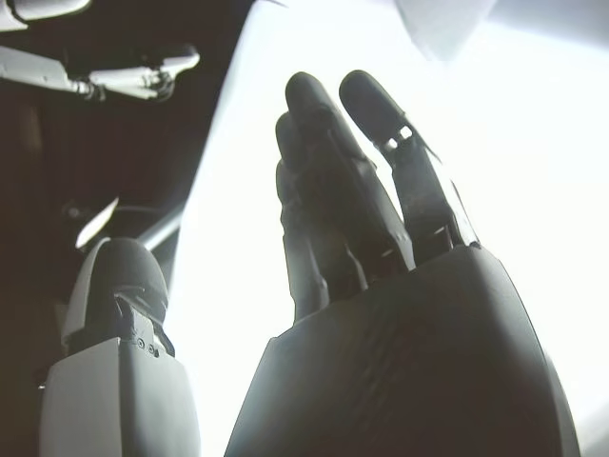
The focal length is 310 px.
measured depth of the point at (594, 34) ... 209 millimeters
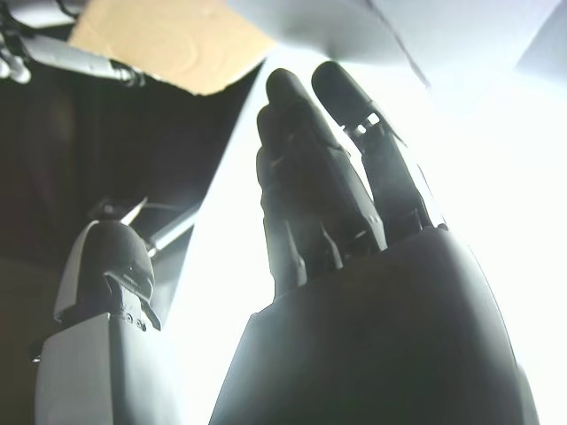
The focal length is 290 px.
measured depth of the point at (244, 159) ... 488 millimeters
